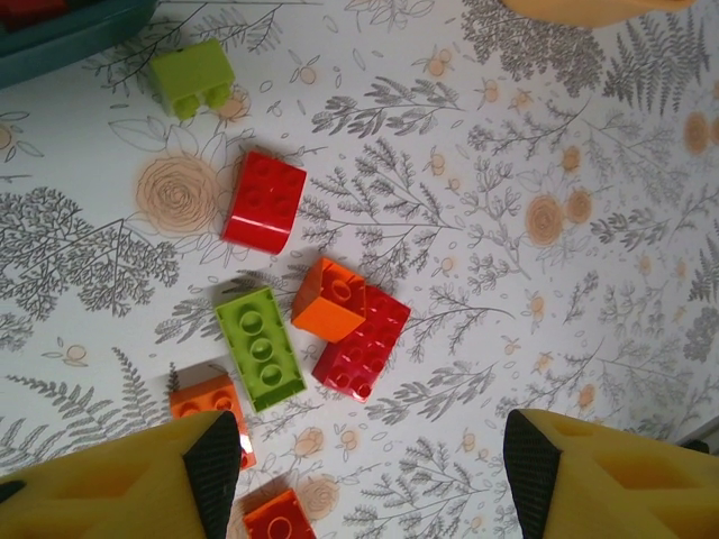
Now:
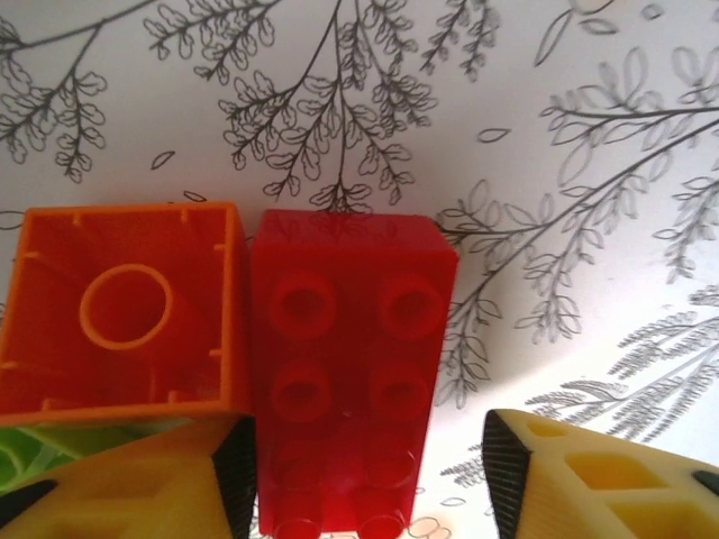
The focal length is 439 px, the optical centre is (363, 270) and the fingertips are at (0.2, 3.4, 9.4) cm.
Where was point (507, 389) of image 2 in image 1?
[397, 376]
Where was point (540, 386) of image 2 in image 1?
[406, 379]
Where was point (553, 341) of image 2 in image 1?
[414, 362]
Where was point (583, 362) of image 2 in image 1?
[420, 375]
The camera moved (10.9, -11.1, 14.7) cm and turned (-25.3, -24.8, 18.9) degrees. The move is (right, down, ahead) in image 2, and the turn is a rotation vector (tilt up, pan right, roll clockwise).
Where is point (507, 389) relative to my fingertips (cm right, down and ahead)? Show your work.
In image 1: (397, 376)
Lens distortion: small
Without the rotation = (397, 376) rotated by (25.3, 24.8, -18.9) degrees = (613, 125)
Shift in y = 125 − 389 = -264 px
Pixels from centre = 125 − 270 = -145 px
Depth = (focal length × move down − pixels from centre × move ahead) ÷ shift = (439 × (-11.1) − (-145) × 14.7) ÷ (-264) = (-4872.9 − (-2131.5)) ÷ (-264) = -2741.4 ÷ (-264) = 10.4 cm
Right of the camera = (x − centre x) × depth ÷ focal length = (507 − 363) × 10.4 ÷ 439 = 3.4 cm
Down from the camera = (y − centre y) × depth ÷ focal length = (389 − 270) × 10.4 ÷ 439 = 2.8 cm
From the fingertips = (right, down, depth) − fingertips = (3.4, 2.8, 10.4) − (0.2, 3.4, 9.4) = (3.2, -0.6, 1.0) cm
Would the fingertips close on that exact spot? maybe
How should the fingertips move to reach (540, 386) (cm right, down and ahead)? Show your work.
In image 1: (406, 379)
Lens distortion: small
Without the rotation = (406, 379) rotated by (25.3, 24.8, -18.9) degrees = (625, 124)
Shift in y = 124 − 386 = -262 px
Pixels from centre = 124 − 270 = -146 px
Depth = (focal length × move down − pixels from centre × move ahead) ÷ shift = (439 × (-11.1) − (-146) × 14.7) ÷ (-262) = (-4872.9 − (-2146.2)) ÷ (-262) = -2726.7 ÷ (-262) = 10.4 cm
Right of the camera = (x − centre x) × depth ÷ focal length = (540 − 363) × 10.4 ÷ 439 = 4.2 cm
Down from the camera = (y − centre y) × depth ÷ focal length = (386 − 270) × 10.4 ÷ 439 = 2.7 cm
From the fingertips = (right, down, depth) − fingertips = (4.2, 2.7, 10.4) − (0.2, 3.4, 9.4) = (4.0, -0.7, 1.0) cm
Would the fingertips close on that exact spot? maybe
